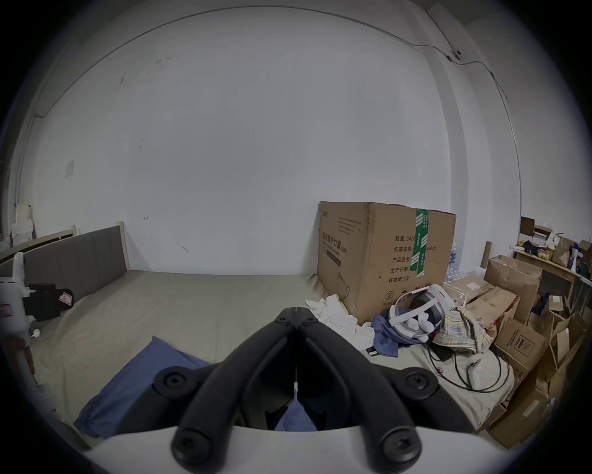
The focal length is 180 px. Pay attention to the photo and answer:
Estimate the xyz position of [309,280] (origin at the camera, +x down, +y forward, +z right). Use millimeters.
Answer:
(272, 1078, 85)

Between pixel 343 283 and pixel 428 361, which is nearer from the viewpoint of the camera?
pixel 428 361

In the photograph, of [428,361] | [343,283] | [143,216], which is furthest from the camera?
[143,216]

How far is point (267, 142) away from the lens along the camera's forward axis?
100.8 cm

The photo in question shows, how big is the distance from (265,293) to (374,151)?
3.976 feet

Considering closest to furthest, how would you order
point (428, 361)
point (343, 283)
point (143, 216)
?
point (428, 361) → point (343, 283) → point (143, 216)

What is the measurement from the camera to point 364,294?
1.953 feet

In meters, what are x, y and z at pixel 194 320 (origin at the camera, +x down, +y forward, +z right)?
(0.342, 0.598, -0.422)

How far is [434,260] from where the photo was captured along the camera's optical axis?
2.037ft

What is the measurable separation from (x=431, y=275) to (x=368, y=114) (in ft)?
3.89

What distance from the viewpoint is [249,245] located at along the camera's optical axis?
3.682ft

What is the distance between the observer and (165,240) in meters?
1.02

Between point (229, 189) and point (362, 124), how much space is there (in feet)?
3.45

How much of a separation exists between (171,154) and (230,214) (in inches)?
24.39

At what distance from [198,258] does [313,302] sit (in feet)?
2.69

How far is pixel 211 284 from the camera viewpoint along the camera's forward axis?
3.113ft

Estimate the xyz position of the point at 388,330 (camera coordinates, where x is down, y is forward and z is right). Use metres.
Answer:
(0.329, 0.509, 0.328)

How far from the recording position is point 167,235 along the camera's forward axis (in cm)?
101.9

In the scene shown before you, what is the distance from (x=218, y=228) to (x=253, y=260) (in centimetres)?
31.7

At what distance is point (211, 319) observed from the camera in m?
0.62

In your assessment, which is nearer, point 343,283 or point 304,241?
point 343,283

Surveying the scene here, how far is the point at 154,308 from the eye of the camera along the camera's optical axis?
1.979 ft
